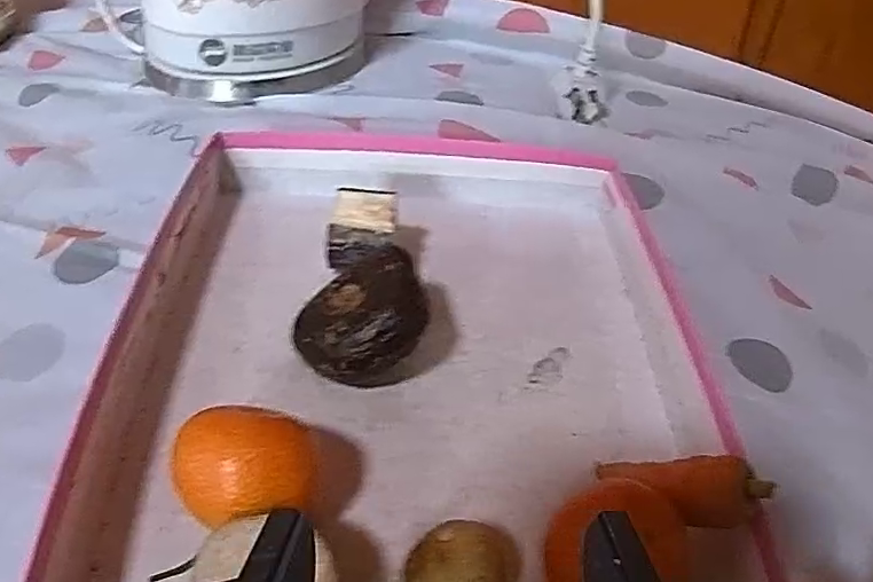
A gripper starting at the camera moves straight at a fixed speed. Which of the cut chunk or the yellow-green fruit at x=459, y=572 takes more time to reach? the cut chunk
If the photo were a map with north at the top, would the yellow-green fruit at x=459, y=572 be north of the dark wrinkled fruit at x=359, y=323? no
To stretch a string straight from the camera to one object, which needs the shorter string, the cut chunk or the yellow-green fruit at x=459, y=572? the yellow-green fruit
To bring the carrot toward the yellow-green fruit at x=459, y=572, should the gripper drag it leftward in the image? yes
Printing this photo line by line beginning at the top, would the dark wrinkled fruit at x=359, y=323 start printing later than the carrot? no
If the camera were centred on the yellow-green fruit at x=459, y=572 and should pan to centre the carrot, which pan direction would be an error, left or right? left
